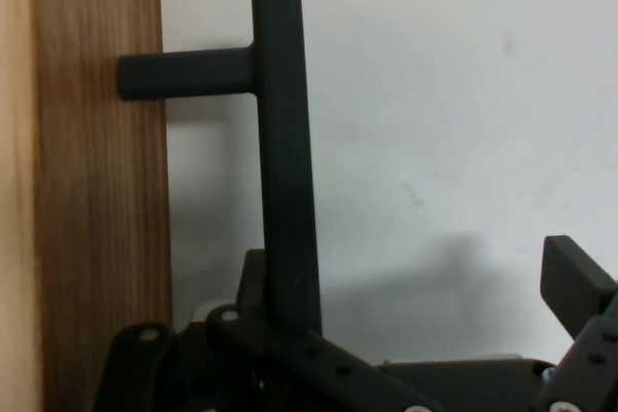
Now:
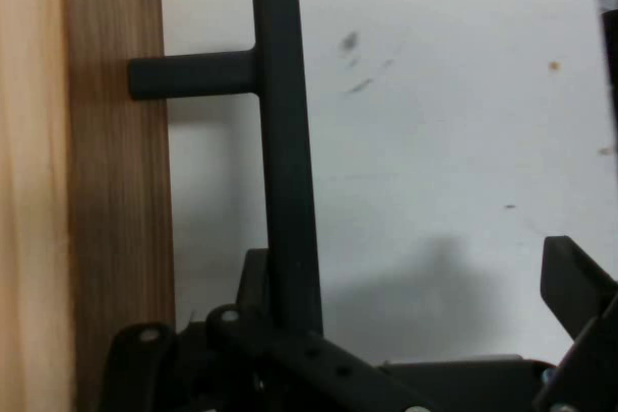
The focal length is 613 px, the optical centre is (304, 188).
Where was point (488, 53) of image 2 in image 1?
out of view
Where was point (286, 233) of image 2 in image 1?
moved
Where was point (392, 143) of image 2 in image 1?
out of view
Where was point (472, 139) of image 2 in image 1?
out of view
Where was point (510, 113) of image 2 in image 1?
out of view
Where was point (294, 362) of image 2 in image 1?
on the gripper
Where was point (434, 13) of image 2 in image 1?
out of view
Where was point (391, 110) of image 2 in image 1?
out of view
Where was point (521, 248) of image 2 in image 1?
out of view
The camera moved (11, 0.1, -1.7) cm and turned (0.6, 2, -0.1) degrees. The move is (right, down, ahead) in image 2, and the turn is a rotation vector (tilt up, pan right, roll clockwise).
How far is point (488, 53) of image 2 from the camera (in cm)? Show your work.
Same point in image 1: out of view, so can't triangulate
Estimated depth ≈ 25.7 cm
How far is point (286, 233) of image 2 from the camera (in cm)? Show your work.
Same point in image 1: it moved, so can't triangulate
Estimated depth ≈ 16.8 cm
